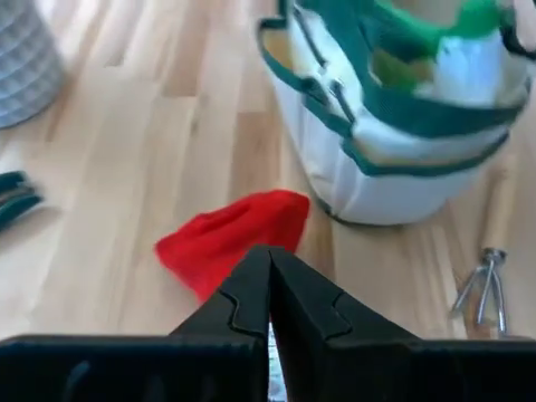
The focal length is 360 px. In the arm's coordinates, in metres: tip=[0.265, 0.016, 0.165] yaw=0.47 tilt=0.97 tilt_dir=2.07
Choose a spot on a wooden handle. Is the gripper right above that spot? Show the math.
Wooden handle: at (505, 172)
Spot straight below the gripper: (259, 373)
Offset right in the image ≈ 0.219 m
Offset up in the image ≈ 0.155 m
Image right, in the arm's axes = (cos(yaw), sin(yaw)) = (cos(0.47), sin(0.47)) = (0.892, 0.453)
Image up, in the arm's axes = (-sin(yaw), cos(yaw)) = (-0.453, 0.892)
Move = offset right * image right + offset up * image up = 0.219 * (0.892, 0.453) + 0.155 * (-0.453, 0.892) = (0.125, 0.237) m
New position = tip + move = (0.265, 0.016) + (0.125, 0.237) = (0.390, 0.253) m
Length of the move = sqrt(0.125^2 + 0.237^2) = 0.268 m
Lined up (within 0.02 m)? 0.268 >= 0.02, so no
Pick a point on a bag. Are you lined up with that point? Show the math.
Bag: at (371, 191)
Spot straight below the gripper: (259, 373)
Offset right in the image ≈ 0.073 m
Offset up in the image ≈ 0.091 m
Image right, in the arm's axes = (cos(yaw), sin(yaw)) = (cos(0.47), sin(0.47)) = (0.892, 0.453)
Image up, in the arm's axes = (-sin(yaw), cos(yaw)) = (-0.453, 0.892)
Move = offset right * image right + offset up * image up = 0.073 * (0.892, 0.453) + 0.091 * (-0.453, 0.892) = (0.024, 0.114) m
New position = tip + move = (0.265, 0.016) + (0.024, 0.114) = (0.289, 0.130) m
Length of the move = sqrt(0.024^2 + 0.114^2) = 0.116 m
Lined up (within 0.02 m)? 0.116 >= 0.02, so no
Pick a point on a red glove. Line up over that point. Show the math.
Red glove: at (200, 251)
Spot straight below the gripper: (259, 373)
Offset right in the image ≈ -0.038 m
Offset up in the image ≈ 0.067 m
Image right, in the arm's axes = (cos(yaw), sin(yaw)) = (cos(0.47), sin(0.47)) = (0.892, 0.453)
Image up, in the arm's axes = (-sin(yaw), cos(yaw)) = (-0.453, 0.892)
Move = offset right * image right + offset up * image up = -0.038 * (0.892, 0.453) + 0.067 * (-0.453, 0.892) = (-0.064, 0.043) m
New position = tip + move = (0.265, 0.016) + (-0.064, 0.043) = (0.201, 0.059) m
Length of the move = sqrt((-0.064)^2 + 0.043^2) = 0.077 m
Lined up before the move (within 0.02 m)? 0.077 >= 0.02, so no
